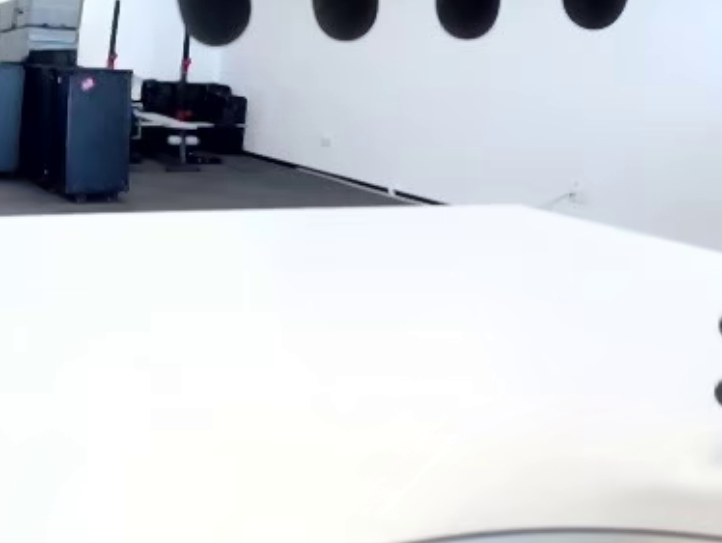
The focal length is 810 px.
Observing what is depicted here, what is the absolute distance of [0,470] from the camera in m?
0.23

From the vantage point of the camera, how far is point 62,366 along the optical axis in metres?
0.32

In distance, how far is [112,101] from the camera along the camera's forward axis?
3522mm

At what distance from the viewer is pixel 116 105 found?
11.633 feet

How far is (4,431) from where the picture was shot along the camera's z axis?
256 millimetres

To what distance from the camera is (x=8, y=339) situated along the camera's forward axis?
0.34m
